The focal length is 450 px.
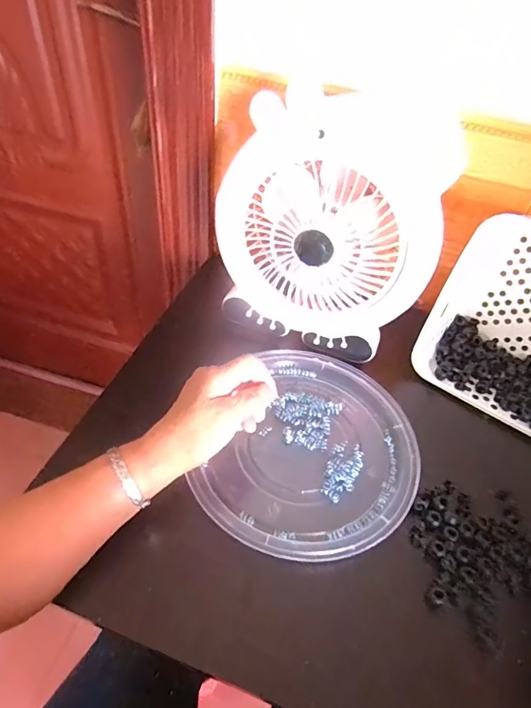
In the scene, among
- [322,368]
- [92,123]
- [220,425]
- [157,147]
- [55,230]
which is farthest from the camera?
[55,230]

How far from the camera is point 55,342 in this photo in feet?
4.96

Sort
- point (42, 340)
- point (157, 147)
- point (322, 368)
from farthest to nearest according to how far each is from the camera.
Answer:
point (42, 340)
point (157, 147)
point (322, 368)

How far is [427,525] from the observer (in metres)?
0.42

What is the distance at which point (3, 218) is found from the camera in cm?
111.6

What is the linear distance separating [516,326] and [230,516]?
431 millimetres

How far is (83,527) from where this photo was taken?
0.34m

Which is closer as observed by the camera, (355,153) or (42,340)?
(355,153)

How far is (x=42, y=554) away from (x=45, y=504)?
0.115 feet

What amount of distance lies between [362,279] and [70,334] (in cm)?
126.3

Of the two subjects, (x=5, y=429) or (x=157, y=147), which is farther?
(x=5, y=429)

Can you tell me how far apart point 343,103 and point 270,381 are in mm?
272

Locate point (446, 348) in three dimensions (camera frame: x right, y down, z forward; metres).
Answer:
(0.232, -0.007, 0.574)

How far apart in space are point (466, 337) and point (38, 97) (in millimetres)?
827

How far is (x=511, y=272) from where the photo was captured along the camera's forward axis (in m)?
0.55

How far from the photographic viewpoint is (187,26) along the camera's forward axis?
1.609 ft

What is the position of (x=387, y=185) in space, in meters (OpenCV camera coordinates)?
(0.119, -0.164, 0.437)

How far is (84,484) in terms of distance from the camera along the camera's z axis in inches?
13.67

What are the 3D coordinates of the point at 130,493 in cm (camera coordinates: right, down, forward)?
(-10.5, 10.9, 34.8)

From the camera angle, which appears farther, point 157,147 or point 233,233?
point 157,147

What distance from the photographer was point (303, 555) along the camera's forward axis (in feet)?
1.28

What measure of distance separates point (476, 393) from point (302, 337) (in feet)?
0.72

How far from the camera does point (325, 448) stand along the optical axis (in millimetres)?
466
